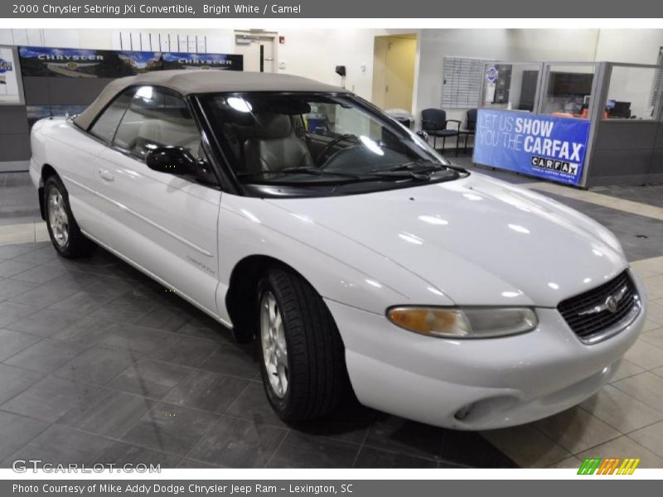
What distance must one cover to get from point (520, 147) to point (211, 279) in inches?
280

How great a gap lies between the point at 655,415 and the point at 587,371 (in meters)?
0.82

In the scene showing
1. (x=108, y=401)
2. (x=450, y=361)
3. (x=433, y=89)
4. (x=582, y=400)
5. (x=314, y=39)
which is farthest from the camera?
(x=314, y=39)

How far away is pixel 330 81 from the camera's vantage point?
13.4 metres

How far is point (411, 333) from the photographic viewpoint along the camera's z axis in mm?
1722

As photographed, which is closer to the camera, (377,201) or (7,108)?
(377,201)

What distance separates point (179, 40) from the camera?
1035 centimetres

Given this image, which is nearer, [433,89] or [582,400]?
[582,400]

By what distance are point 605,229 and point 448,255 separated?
105 cm

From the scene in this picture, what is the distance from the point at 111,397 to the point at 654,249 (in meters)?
4.53

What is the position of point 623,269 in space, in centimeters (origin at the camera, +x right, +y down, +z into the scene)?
(112, 8, 214)

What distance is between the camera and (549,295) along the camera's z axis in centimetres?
180

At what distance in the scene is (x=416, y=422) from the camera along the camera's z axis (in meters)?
2.26

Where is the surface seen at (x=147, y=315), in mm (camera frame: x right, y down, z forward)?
(-1052, 382, 3199)

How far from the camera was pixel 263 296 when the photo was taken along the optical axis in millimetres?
2258

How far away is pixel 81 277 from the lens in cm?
371

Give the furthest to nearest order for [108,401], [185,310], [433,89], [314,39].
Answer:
1. [314,39]
2. [433,89]
3. [185,310]
4. [108,401]

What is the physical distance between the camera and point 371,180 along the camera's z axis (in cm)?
246

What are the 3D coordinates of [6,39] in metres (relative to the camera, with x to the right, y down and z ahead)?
(-6.07, -3.91, 10.42)

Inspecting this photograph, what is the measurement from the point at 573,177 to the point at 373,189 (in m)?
6.15

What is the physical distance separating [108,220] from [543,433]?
2.49m

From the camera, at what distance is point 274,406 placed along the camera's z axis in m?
2.25

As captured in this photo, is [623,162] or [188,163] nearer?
[188,163]
